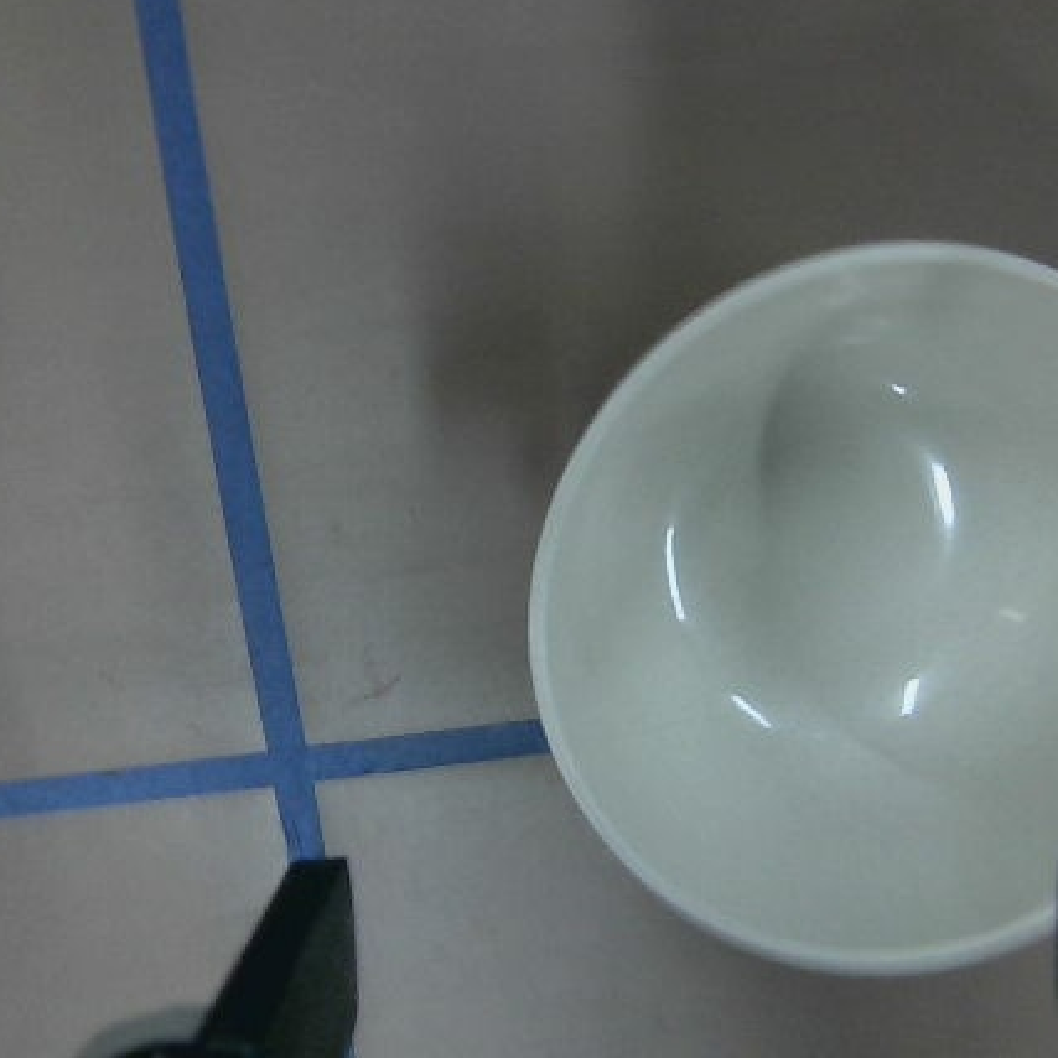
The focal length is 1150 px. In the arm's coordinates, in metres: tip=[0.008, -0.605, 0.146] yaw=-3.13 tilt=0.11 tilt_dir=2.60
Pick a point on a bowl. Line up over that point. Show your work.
Bowl: pixel (895, 585)
Going straight down, the gripper lands at: (611, 601)
Offset right in the picture ≈ 0.075 m
Offset up in the picture ≈ 0.000 m
Picture right, in the arm's axes = (cos(yaw), sin(yaw)) = (cos(-3.13), sin(-3.13)) = (-1.000, -0.012)
Picture up, in the arm's axes = (-sin(yaw), cos(yaw)) = (0.012, -1.000)
Move = offset right × picture right + offset up × picture up = 0.075 × (-1.000, -0.012) + 0.000 × (0.012, -1.000) = (-0.075, -0.001) m
New position = tip + move = (0.008, -0.605) + (-0.075, -0.001) = (-0.067, -0.606) m
Length of the move = √((-0.075)² + (-0.001)²) = 0.075 m
Lined up before moving (within 0.02 m)? 0.075 ≥ 0.02, so no
